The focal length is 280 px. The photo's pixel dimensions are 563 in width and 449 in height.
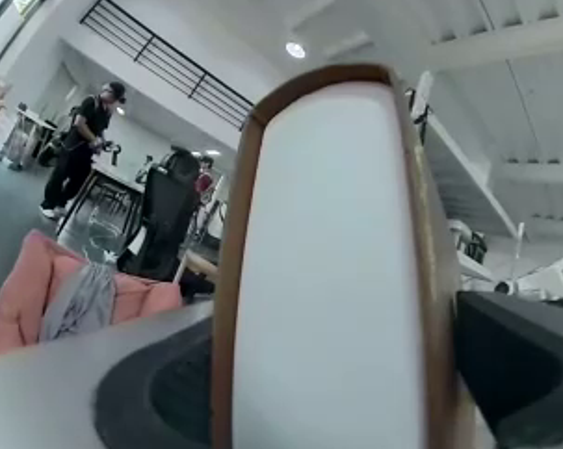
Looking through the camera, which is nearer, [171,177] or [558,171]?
[171,177]

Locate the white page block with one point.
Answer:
(329, 312)

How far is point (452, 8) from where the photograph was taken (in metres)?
1.168

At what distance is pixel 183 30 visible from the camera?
5.861 metres

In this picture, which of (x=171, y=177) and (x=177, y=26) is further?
(x=177, y=26)

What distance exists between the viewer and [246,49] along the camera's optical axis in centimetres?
658.2

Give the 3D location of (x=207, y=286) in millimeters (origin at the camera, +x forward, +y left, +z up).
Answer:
(1904, 483, -407)

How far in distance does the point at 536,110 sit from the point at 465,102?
2.122ft

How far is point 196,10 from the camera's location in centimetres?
574.6

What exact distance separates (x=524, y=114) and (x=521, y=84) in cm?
41.2

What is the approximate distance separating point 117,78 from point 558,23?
24.983 ft

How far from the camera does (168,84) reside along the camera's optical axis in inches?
243.30

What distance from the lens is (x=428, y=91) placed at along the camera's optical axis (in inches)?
33.67

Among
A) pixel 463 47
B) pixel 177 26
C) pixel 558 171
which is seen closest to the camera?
pixel 463 47

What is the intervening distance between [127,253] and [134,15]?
659.1cm

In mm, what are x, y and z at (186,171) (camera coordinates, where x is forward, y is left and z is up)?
(1627, 553, 288)

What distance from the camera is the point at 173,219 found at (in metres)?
1.641

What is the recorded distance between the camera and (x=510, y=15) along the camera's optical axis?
0.971 metres
